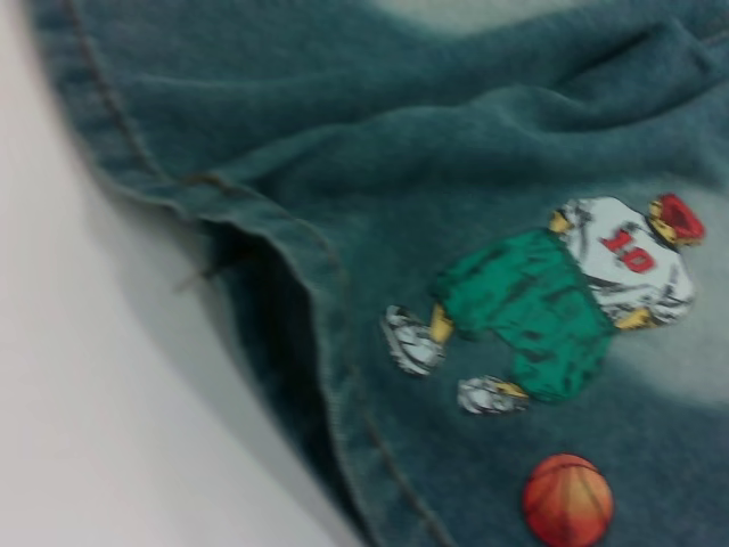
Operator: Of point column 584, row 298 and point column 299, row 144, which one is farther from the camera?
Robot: Point column 584, row 298
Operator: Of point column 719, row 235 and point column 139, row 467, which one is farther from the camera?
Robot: Point column 719, row 235
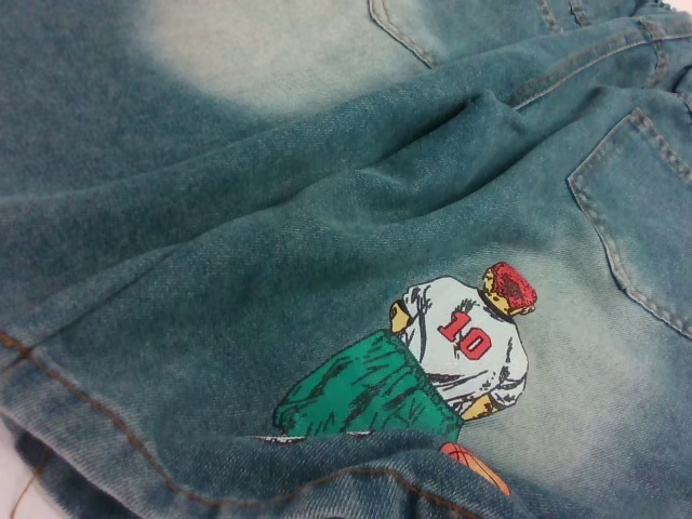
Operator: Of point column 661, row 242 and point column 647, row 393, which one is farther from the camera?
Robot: Point column 661, row 242
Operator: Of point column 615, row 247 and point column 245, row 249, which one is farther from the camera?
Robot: Point column 615, row 247
